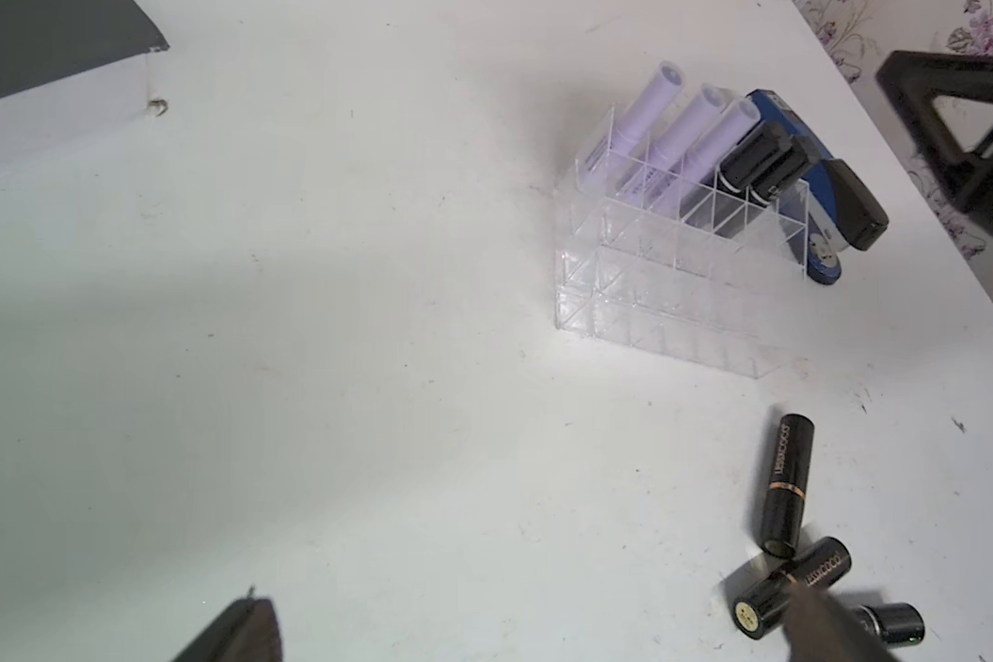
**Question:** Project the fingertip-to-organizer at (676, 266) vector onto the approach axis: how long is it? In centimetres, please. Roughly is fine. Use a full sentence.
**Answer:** The forward offset of the organizer at (676, 266) from the gripper's fingertips along the approach axis is 30 centimetres.

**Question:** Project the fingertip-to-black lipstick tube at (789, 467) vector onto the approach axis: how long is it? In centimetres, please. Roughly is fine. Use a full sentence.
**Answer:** The forward offset of the black lipstick tube at (789, 467) from the gripper's fingertips along the approach axis is 21 centimetres.

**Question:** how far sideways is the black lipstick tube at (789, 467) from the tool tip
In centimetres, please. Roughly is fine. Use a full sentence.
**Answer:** With respect to the gripper tips, the lateral displacement of the black lipstick tube at (789, 467) is 14 centimetres right.

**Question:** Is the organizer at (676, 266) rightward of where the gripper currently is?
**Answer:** yep

